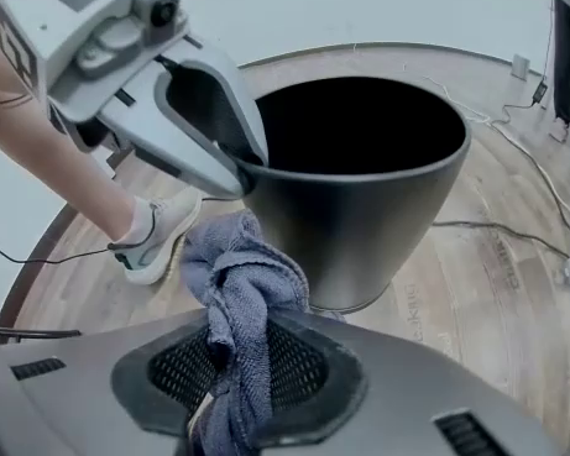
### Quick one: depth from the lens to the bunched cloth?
Approximately 0.089 m.

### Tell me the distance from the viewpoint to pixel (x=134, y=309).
Approximately 0.307 m.

